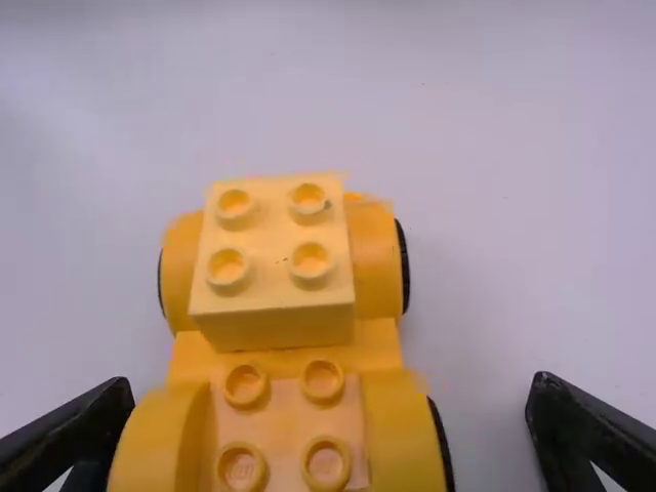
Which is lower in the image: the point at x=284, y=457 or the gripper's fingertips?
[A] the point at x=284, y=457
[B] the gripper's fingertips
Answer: A
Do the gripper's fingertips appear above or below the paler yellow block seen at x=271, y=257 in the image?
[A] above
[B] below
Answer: B
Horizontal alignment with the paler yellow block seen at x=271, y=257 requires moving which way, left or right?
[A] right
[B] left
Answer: B
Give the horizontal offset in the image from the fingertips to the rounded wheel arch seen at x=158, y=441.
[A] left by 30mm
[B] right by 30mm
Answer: A
